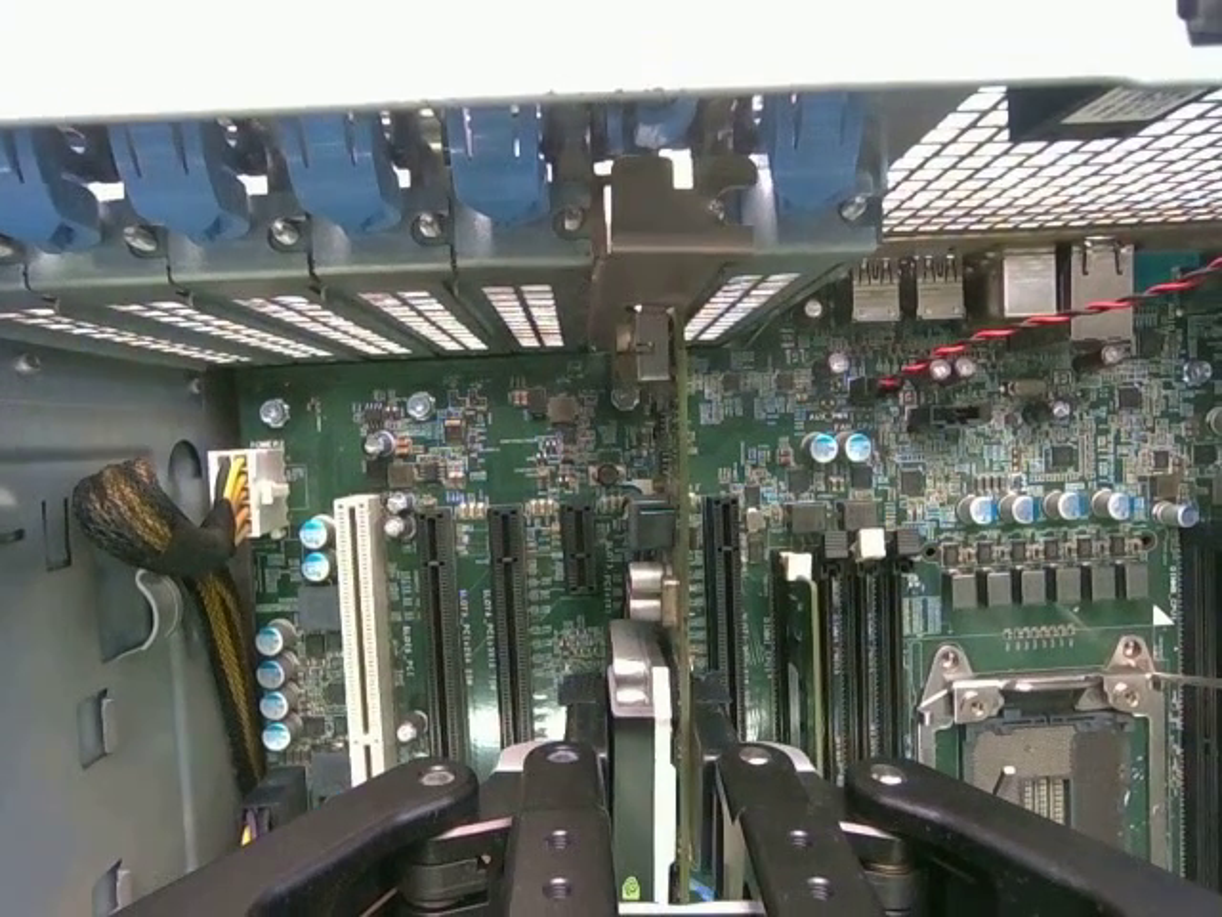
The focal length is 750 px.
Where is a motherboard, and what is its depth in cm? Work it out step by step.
Pixel: (936, 572)
Endpoints: (254, 595), (1180, 580)
Span in pixels = √((1180 − 254)² + (595 − 580)²) = 926 px
Physical span ≈ 27.5 cm
Depth = focal length × physical span / span in pixels = 750 × 27.5 / 926 = 22.3 cm
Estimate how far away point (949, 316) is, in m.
0.203
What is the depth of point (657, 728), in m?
0.134
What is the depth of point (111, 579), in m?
0.165
